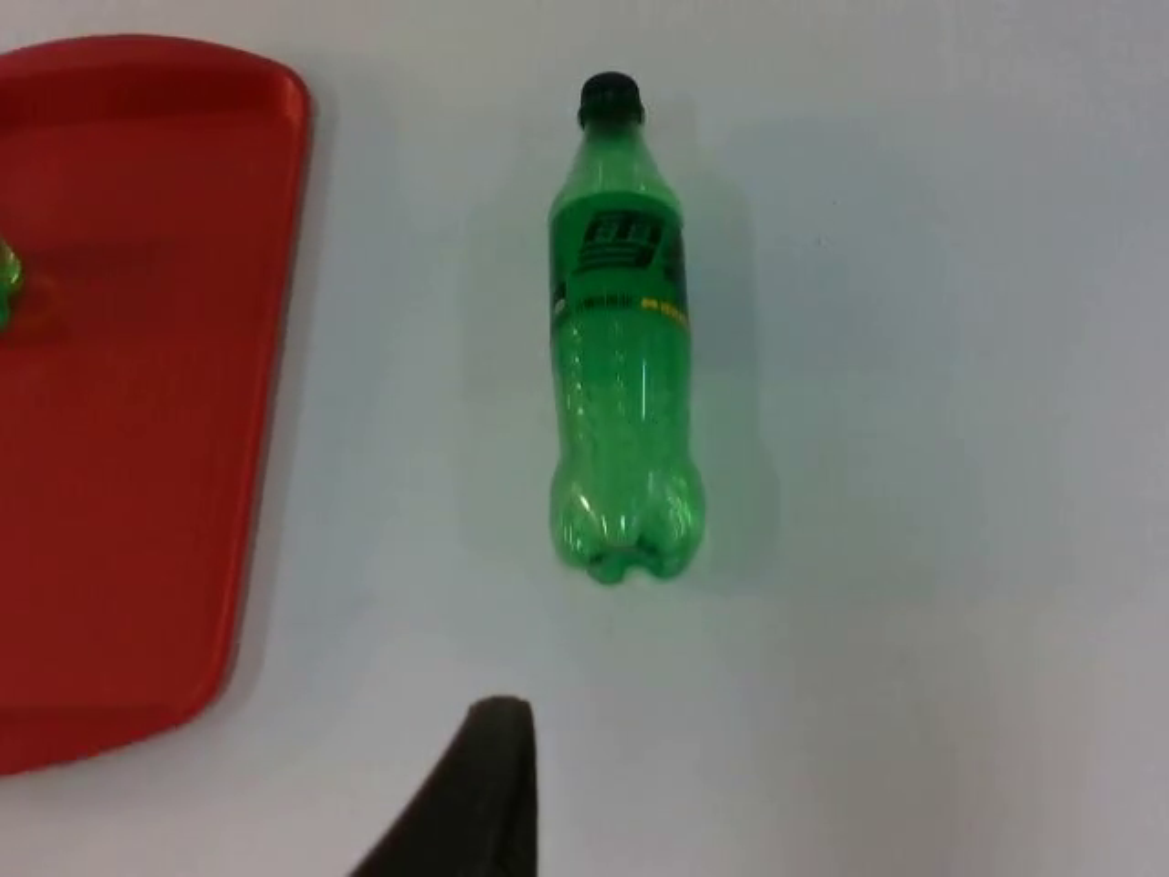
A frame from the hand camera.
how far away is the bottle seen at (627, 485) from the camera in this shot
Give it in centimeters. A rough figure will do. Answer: 42
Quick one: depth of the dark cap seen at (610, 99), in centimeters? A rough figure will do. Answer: 51
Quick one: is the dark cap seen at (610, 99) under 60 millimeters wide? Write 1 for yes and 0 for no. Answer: 1
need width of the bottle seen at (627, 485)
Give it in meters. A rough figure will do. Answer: 0.06
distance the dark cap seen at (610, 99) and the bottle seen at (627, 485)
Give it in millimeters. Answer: 199
